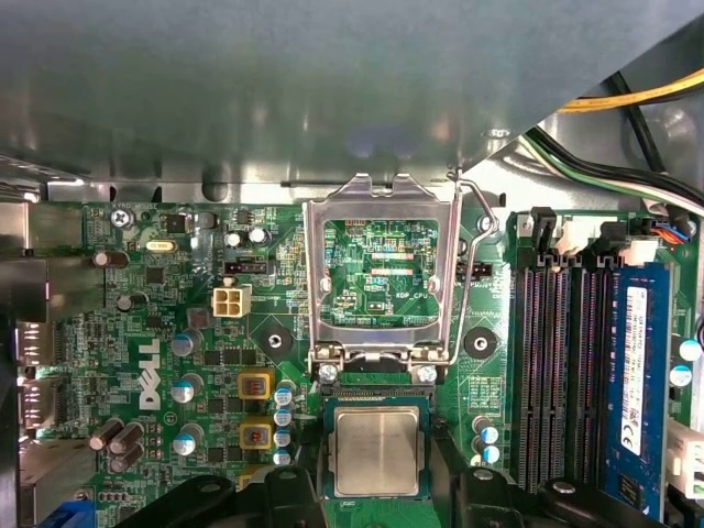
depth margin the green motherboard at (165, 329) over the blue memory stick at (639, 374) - 2.2 cm
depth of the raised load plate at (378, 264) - 16.0 cm
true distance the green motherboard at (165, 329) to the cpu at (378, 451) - 8.9 cm
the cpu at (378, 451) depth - 15.3 cm
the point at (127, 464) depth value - 15.1 cm
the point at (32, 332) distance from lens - 15.2 cm
